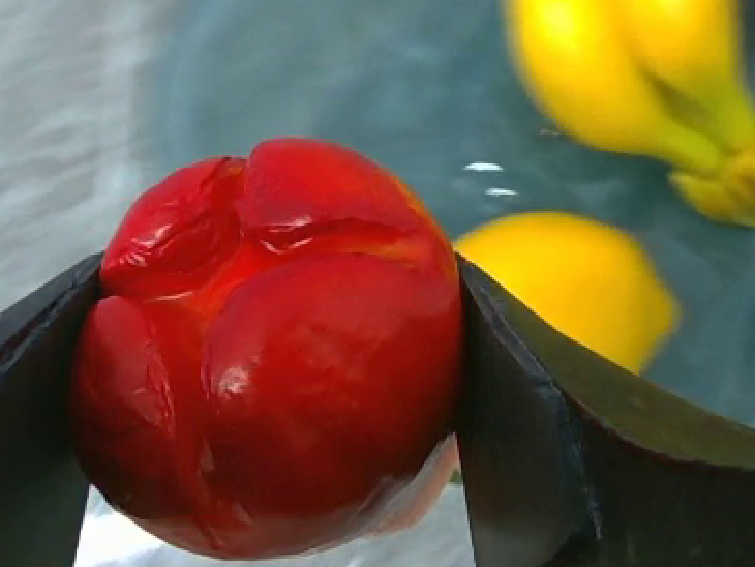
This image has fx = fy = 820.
farther from lens, the red fruit located at (265, 371) or the smooth yellow fruit located at (574, 267) - The smooth yellow fruit
the red fruit located at (265, 371) grip opening - 5.6 centimetres
